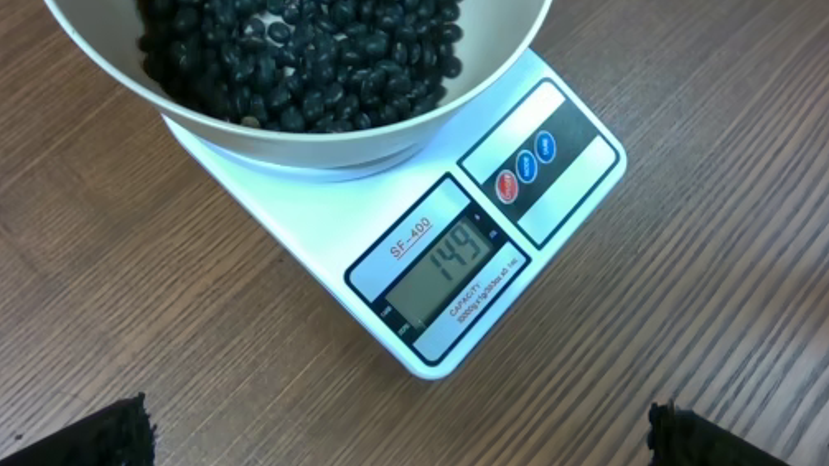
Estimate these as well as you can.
Q: To pick up the display near column 447, row 265, how wide is it across?
A: 0.8in
Q: What is the length of the display near column 447, row 265 at its widest or tallest, whichever is longer?
A: 2.0in
Q: Please tell me the depth of the white scale as seen from the camera.
A: 9.2in
